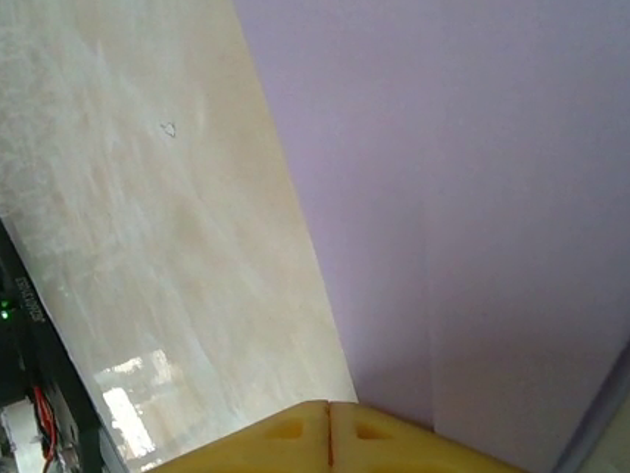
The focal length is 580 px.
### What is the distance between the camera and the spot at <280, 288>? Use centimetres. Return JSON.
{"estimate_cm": 10.8}

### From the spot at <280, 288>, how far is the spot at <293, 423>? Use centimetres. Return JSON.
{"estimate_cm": 3.0}

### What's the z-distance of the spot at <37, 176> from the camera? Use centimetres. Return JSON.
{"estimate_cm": 26.2}

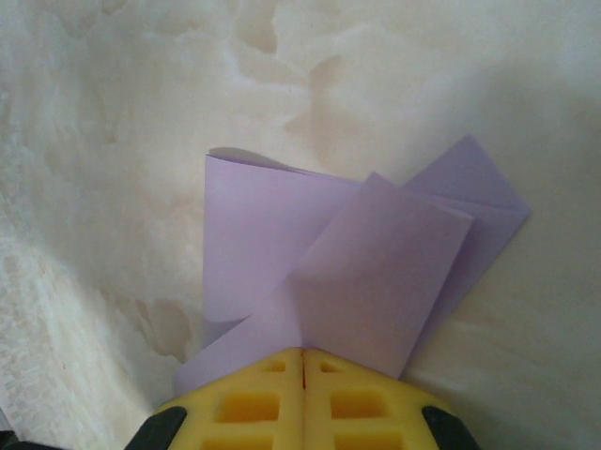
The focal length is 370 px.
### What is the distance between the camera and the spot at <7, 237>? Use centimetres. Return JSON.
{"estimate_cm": 28.1}

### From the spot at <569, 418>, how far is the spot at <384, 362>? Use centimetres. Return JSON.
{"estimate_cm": 3.2}

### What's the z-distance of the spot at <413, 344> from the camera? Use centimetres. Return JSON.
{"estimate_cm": 7.3}

